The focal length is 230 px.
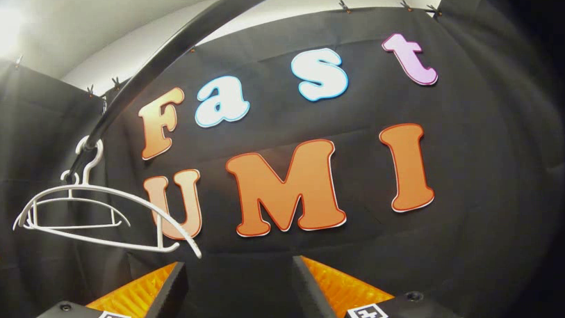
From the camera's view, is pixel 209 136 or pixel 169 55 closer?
pixel 169 55

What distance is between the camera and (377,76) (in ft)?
2.380

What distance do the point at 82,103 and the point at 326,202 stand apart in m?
1.399

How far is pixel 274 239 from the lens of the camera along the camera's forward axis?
0.671 m

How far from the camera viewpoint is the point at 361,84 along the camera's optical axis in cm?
72.8

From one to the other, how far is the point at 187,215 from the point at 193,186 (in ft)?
0.433

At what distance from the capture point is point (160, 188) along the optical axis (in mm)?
818

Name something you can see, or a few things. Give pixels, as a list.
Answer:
- curved rail (231,1)

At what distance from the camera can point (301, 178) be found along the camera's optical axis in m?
0.680

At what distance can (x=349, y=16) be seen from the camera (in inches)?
33.58

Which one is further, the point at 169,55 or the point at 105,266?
the point at 105,266

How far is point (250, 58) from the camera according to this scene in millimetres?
884

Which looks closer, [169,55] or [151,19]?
[169,55]

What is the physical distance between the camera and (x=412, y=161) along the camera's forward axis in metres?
0.609

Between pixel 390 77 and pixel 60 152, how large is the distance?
4.940 ft

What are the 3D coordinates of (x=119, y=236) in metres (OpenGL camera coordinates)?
(-0.791, -0.445, -0.830)

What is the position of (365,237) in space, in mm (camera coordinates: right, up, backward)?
(261, -258, -603)

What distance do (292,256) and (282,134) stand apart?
448 millimetres
